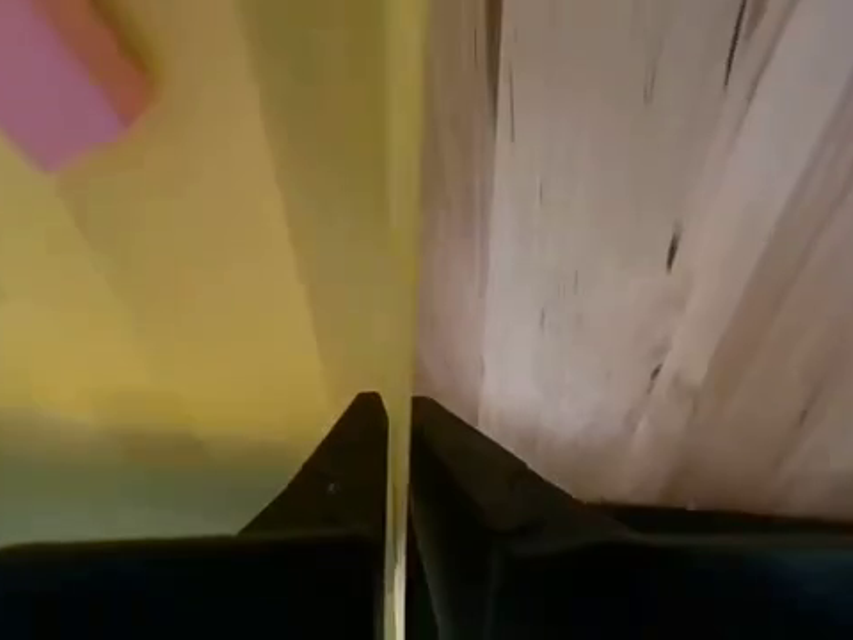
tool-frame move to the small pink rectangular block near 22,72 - left: 7 cm, up: 6 cm and forward: 2 cm
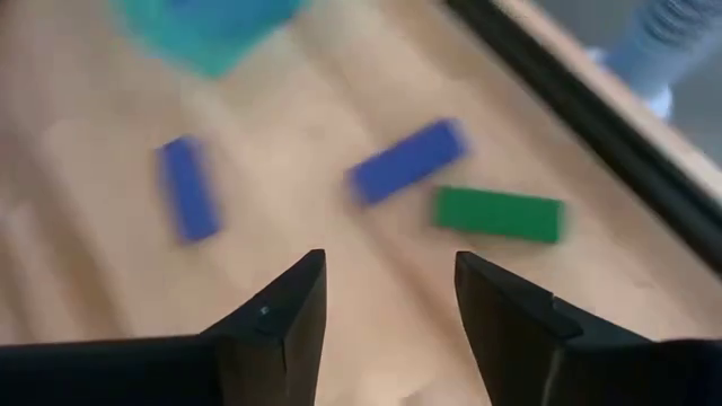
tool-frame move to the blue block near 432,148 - right: 3 cm, up: 1 cm and forward: 13 cm
